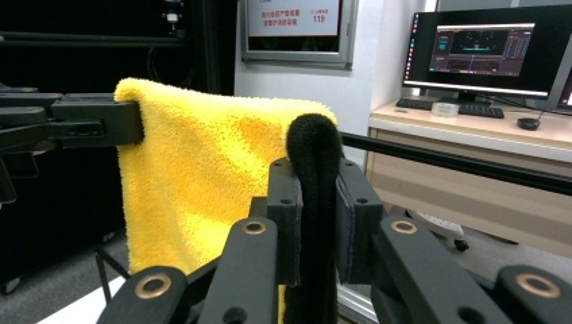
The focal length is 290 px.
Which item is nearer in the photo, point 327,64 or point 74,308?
point 74,308

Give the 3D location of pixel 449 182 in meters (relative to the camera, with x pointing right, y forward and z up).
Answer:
(0.673, 1.194, -0.087)

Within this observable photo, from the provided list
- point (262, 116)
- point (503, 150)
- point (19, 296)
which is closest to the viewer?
point (262, 116)

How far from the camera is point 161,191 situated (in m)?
0.172

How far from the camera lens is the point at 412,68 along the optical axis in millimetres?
1504

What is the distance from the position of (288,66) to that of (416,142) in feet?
2.287

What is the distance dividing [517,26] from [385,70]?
549 millimetres

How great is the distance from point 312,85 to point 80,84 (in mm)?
969

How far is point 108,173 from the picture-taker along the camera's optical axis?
1.479 m

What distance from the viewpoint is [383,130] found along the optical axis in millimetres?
1270

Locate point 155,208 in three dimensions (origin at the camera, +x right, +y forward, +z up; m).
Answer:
(-0.079, 0.179, -0.029)

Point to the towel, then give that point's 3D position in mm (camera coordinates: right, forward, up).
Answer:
[201,176], at (-45, 157, -8)

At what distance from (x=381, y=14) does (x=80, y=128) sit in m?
1.222

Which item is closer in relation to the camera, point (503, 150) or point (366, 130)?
point (503, 150)

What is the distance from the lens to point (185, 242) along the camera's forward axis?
167 millimetres

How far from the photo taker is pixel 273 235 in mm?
66

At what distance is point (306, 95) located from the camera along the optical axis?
4.699ft

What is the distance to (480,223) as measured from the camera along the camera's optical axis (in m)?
1.170
